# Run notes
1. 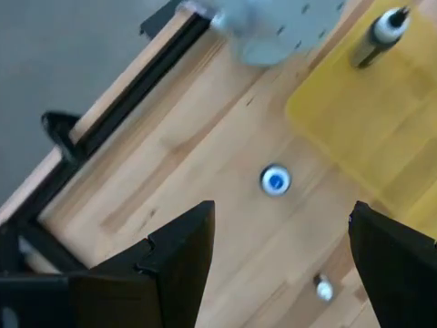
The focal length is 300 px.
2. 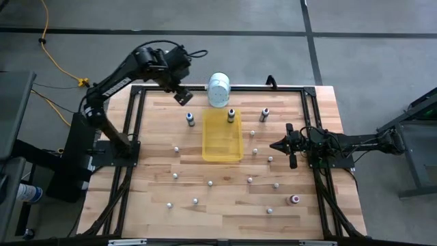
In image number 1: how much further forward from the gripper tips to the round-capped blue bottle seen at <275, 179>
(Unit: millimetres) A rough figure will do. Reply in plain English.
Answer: 267 millimeters from the fingertips.
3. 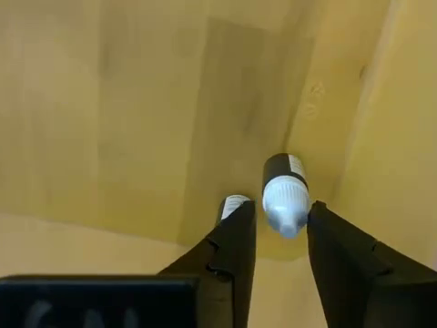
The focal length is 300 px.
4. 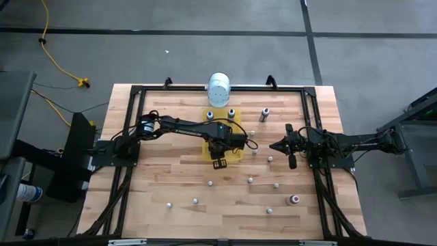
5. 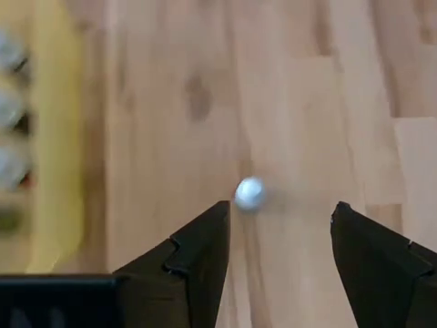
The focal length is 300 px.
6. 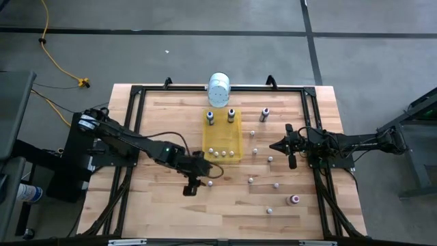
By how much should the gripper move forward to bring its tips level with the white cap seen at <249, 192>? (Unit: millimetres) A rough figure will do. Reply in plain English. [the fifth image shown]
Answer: About 66 millimeters, forward only.
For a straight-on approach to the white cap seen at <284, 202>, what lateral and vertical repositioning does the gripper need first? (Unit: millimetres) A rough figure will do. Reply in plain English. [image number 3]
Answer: You'd go 2 millimeters left and 9 millimeters up.
